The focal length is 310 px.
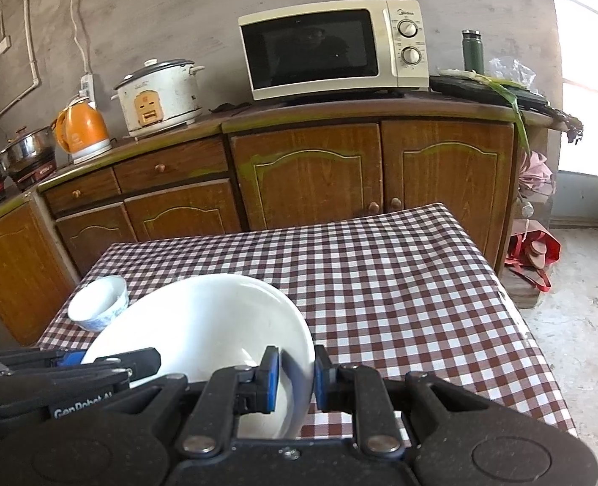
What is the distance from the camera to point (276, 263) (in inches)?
23.43

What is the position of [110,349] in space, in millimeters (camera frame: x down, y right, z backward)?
(62, -115, -158)

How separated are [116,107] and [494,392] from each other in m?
1.59

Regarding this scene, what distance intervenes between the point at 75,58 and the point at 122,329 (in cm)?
161.3

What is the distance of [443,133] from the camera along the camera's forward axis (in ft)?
2.23

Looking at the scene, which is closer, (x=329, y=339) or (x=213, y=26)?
(x=329, y=339)

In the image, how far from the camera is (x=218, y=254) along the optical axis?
0.66m

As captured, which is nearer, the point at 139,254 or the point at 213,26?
the point at 139,254

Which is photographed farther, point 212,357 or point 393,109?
point 393,109

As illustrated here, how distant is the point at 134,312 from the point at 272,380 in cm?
12.0

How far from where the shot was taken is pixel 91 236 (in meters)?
0.94

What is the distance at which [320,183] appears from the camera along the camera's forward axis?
78.6 cm

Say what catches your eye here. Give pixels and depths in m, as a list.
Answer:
- red bag (534, 251): 0.928 m
- small blue-and-white bowl (99, 301): 0.512 m
- checked cloth (395, 276): 0.520 m
- large white bowl (204, 318): 0.181 m

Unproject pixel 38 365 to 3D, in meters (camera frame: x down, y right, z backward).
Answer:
(0.071, -0.162, -0.133)

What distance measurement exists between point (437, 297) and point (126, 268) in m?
0.66

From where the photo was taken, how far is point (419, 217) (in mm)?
681

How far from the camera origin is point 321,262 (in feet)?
1.91

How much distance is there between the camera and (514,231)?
93.4 centimetres
